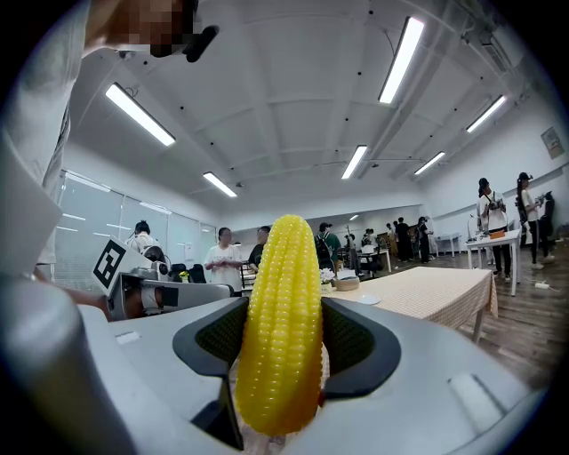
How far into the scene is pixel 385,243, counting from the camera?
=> 5.2 m
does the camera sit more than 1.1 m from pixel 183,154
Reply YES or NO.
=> YES
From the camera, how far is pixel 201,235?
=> 3.5 m
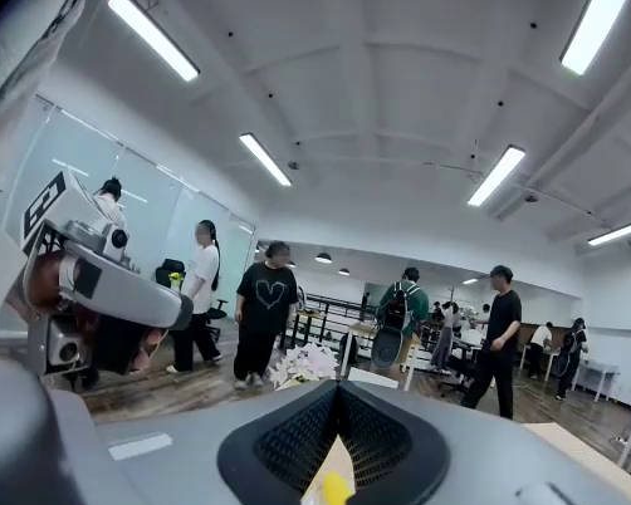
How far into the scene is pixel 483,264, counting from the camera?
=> 2.9 m
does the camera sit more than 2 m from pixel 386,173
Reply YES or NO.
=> YES
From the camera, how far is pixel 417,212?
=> 3.5 m
